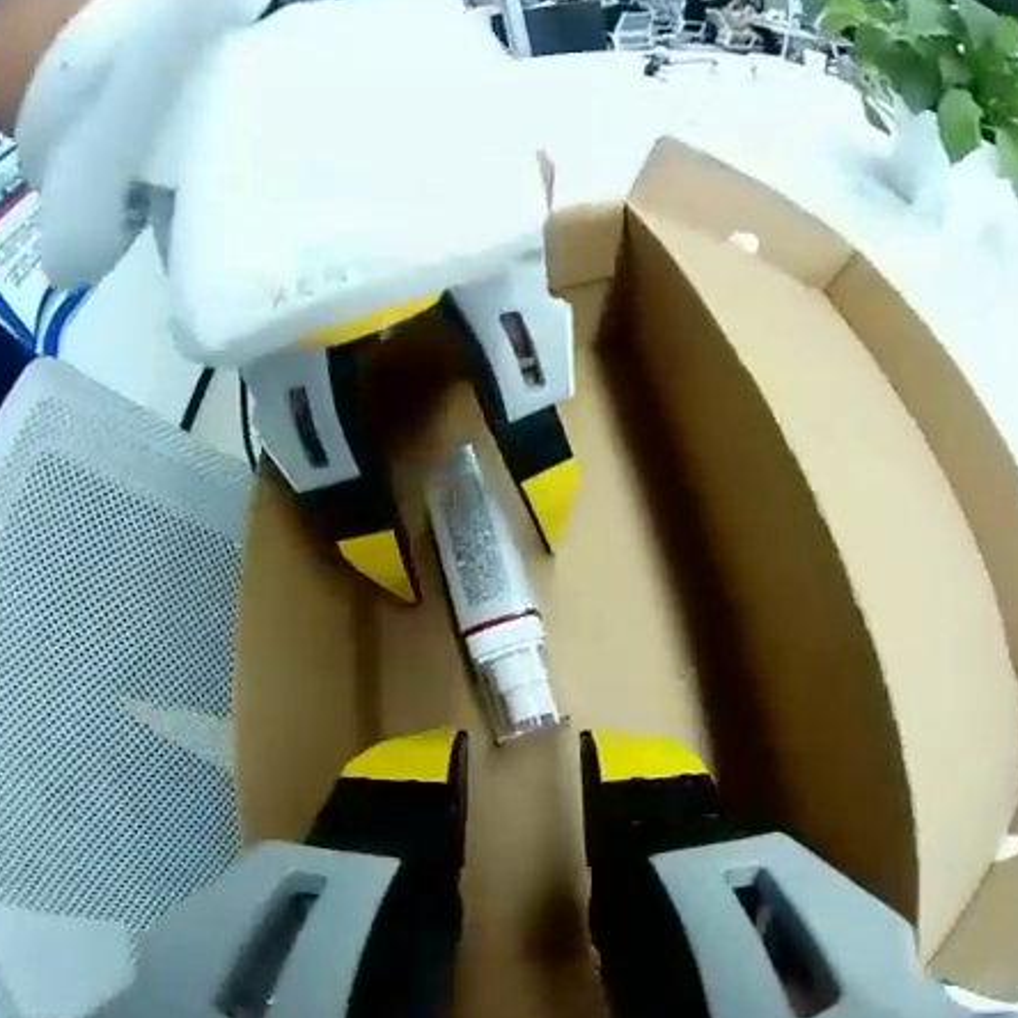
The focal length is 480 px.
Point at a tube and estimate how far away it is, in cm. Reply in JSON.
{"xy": [500, 624], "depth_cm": 16.3}
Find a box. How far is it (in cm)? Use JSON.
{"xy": [801, 583], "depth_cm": 11.4}
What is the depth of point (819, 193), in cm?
33.1
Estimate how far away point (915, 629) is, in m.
0.09
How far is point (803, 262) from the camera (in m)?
0.21
